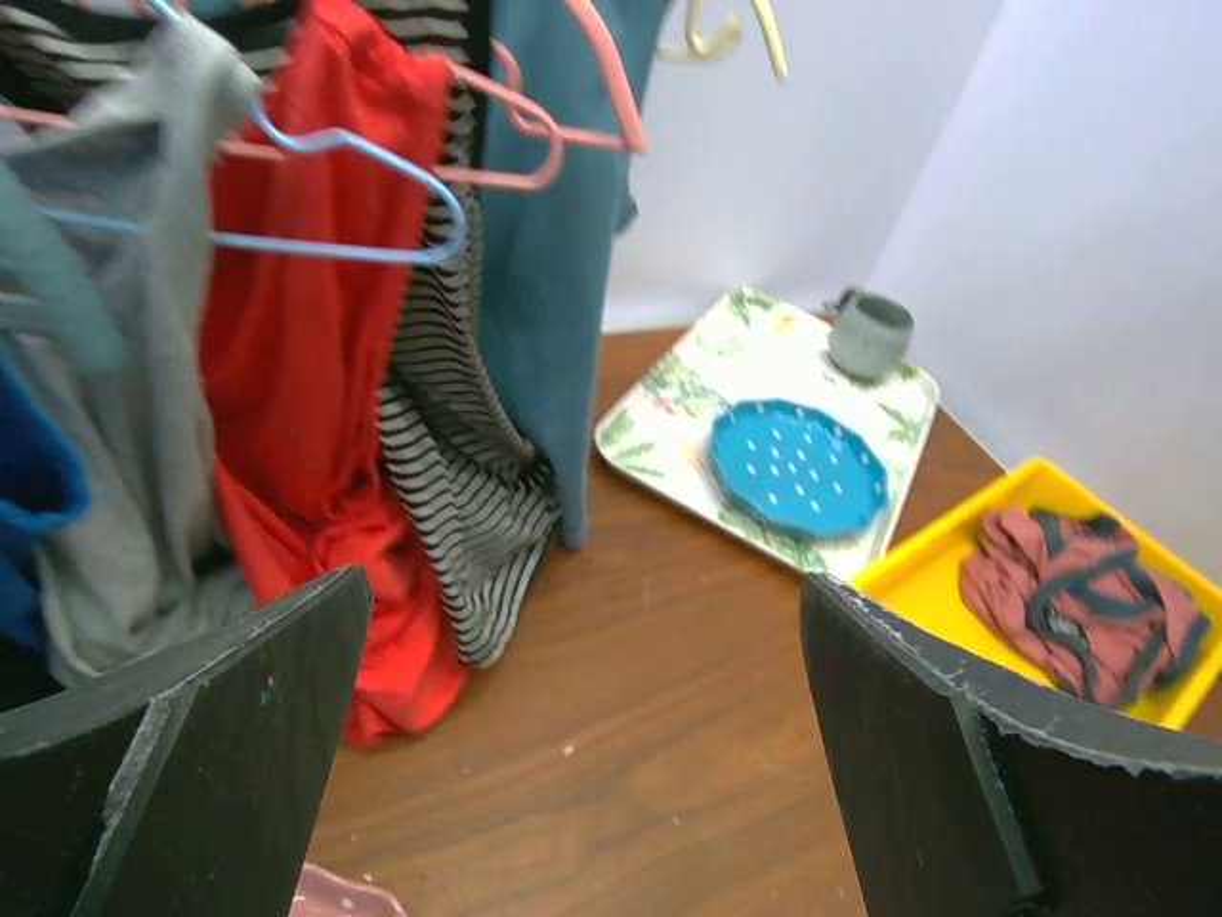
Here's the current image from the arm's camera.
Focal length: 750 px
The way the grey cup must go, vertically in the frame, to land at the yellow bin near (913,581) is down.
To bring the yellow bin near (913,581) to the horizontal middle of the image, push it to the left.
